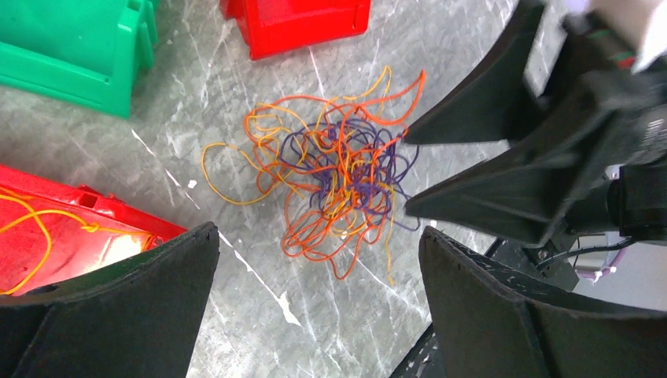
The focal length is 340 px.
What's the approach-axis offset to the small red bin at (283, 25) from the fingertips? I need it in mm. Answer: approximately 201 mm
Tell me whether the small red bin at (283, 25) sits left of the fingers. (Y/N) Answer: Y
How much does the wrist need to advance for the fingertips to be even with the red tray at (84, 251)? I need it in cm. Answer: approximately 3.7 cm
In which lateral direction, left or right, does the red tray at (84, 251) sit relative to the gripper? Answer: left
